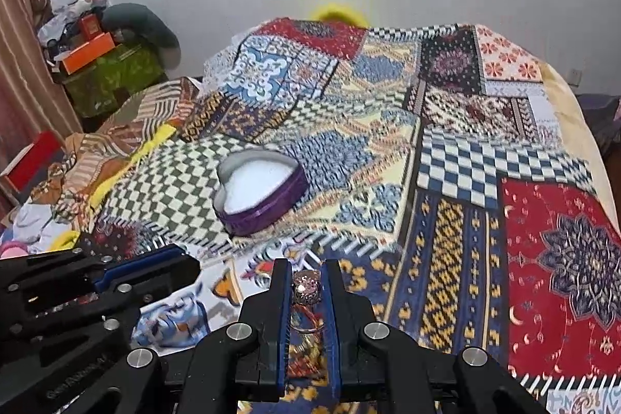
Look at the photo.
**Question:** I'm wondering whether the purple heart-shaped box is less wide than 8 centimeters.
**Answer:** No

**Question:** Ranking the purple heart-shaped box and the patchwork bedspread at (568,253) by distance from the camera, which comes out farther?
**Answer:** The purple heart-shaped box

**Question:** Next, the distance between the patchwork bedspread and the purple heart-shaped box at (270,211).
**Answer:** 28.4 centimeters

